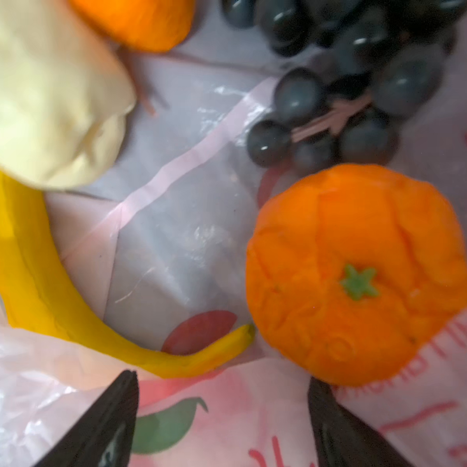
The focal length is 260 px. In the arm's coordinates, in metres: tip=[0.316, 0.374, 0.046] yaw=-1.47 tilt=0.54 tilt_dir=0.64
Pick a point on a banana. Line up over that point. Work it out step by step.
Banana: pixel (47, 307)
Where the gripper would land: (236, 353)
Offset right in the picture ≈ -0.086 m
Offset up in the picture ≈ 0.018 m
Picture right, in the arm's axes = (cos(yaw), sin(yaw)) = (cos(-1.47), sin(-1.47)) = (0.101, -0.995)
Picture up, in the arm's axes = (-sin(yaw), cos(yaw)) = (0.995, 0.101)
Move = offset right × picture right + offset up × picture up = -0.086 × (0.101, -0.995) + 0.018 × (0.995, 0.101) = (0.009, 0.087) m
New position = tip + move = (0.316, 0.374) + (0.009, 0.087) = (0.325, 0.461) m
Distance to move = √(0.009² + 0.087²) = 0.087 m
Already lined up (within 0.02 m)? 0.087 ≥ 0.02, so no
